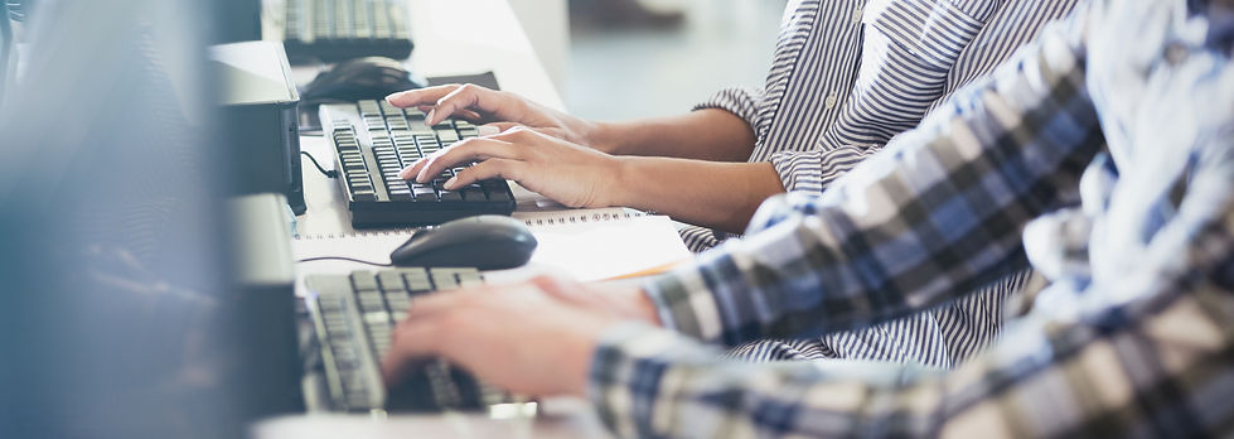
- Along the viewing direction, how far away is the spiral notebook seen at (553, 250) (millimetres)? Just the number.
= 1371
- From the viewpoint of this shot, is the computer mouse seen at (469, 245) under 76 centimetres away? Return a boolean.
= false
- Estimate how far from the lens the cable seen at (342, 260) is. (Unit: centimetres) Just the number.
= 133.0
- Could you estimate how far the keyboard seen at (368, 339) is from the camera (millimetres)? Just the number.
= 1126
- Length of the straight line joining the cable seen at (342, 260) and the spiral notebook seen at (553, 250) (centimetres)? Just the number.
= 15.8
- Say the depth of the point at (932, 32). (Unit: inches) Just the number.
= 62.7
